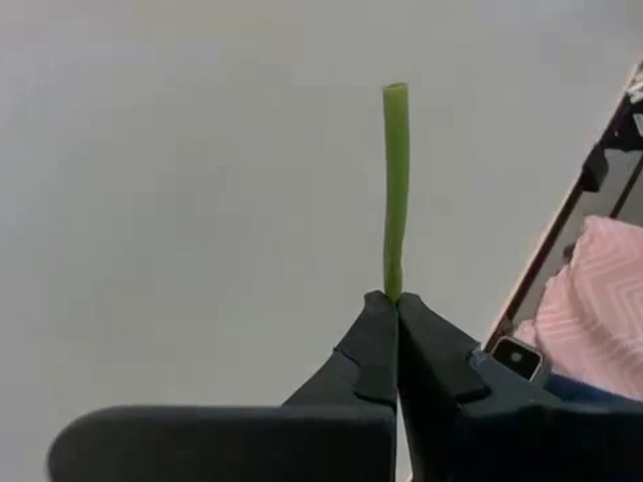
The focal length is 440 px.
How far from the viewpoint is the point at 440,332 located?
0.080 meters

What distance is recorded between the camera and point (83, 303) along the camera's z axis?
0.210 m

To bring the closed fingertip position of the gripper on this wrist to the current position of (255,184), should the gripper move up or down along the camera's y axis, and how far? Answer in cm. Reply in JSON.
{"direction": "up", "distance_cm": 5.1}

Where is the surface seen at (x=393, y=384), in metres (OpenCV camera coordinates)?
(0.011, 0.021, 0.063)

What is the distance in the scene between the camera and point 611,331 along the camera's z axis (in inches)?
67.45

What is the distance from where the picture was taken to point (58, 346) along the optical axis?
0.683 feet

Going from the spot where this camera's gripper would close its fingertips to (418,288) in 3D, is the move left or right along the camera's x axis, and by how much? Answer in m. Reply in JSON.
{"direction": "right", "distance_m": 0.055}

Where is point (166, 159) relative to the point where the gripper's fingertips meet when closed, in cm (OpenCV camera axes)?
(-9.2, -5.9, 10.6)

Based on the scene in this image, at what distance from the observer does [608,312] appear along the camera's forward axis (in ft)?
5.778

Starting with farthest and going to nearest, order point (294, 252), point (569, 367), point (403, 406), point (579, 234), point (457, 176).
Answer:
point (579, 234)
point (569, 367)
point (457, 176)
point (294, 252)
point (403, 406)

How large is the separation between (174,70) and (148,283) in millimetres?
103

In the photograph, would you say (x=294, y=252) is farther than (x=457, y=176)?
No

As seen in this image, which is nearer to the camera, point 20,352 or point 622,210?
point 20,352

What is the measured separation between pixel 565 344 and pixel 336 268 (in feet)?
6.239

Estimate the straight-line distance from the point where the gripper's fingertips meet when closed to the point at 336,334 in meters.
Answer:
0.188

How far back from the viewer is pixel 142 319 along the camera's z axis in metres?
0.225

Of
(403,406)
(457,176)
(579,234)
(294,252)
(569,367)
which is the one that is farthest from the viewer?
(579,234)

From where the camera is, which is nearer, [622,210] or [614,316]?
[614,316]

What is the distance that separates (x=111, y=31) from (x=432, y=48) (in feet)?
0.615

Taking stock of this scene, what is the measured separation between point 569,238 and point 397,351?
224.0 centimetres

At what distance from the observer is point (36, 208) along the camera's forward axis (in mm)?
193

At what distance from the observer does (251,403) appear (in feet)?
0.881

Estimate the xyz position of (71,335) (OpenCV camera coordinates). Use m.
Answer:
(-0.117, 0.044, 0.210)

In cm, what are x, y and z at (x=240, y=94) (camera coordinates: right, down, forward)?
(-4.1, -7.5, 22.5)

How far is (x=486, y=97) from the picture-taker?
1.031 feet

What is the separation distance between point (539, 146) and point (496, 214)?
0.073m

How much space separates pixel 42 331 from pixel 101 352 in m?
0.027
